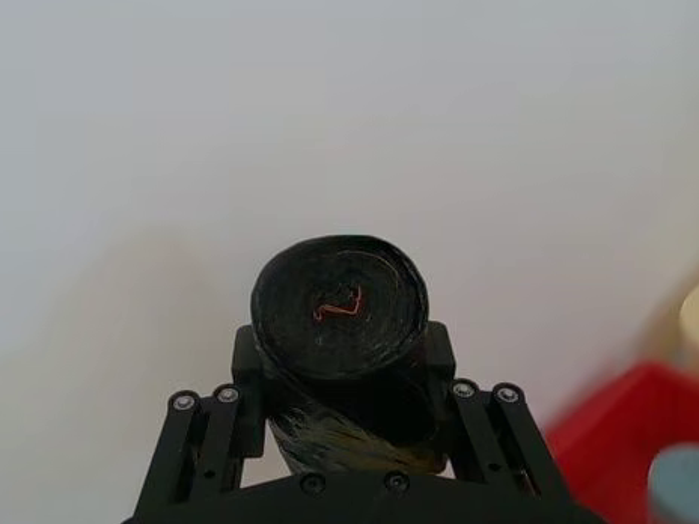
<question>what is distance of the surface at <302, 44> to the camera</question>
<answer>23.6 centimeters</answer>
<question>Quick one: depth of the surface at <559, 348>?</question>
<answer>40.1 centimeters</answer>
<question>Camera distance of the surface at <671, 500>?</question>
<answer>33.1 centimeters</answer>
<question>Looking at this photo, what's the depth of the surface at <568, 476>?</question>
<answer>40.6 centimeters</answer>
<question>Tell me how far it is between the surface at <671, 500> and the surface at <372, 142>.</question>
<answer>26.1 centimeters</answer>
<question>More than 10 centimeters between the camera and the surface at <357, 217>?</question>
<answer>Yes</answer>
